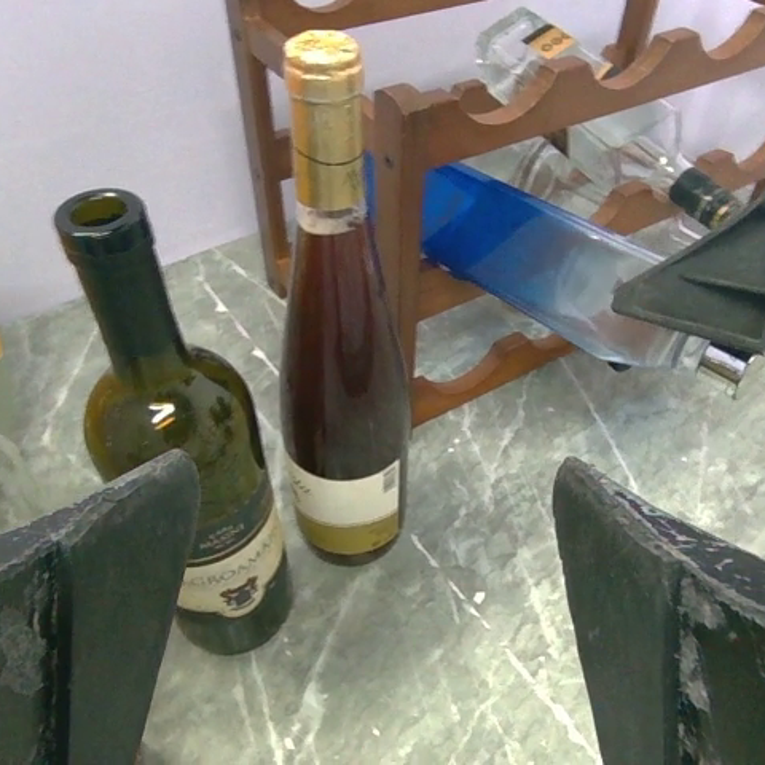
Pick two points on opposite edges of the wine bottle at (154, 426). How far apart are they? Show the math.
Actual size ≈ 7.0 cm
Edge pixels: (93, 459), (242, 381)
Size in the image = √((242 - 93)² + (459 - 381)²) = 168 px
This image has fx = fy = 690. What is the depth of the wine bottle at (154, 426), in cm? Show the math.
Depth = focal length × actual size / size in the image = 690 × 7.0 / 168 = 28.8 cm
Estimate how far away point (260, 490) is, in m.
0.333
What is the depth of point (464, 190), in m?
0.412
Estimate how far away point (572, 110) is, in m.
0.409
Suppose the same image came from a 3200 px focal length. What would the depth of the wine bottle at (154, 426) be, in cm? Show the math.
Depth = focal length × actual size / size in the image = 3200 × 7.0 / 168 = 133.3 cm
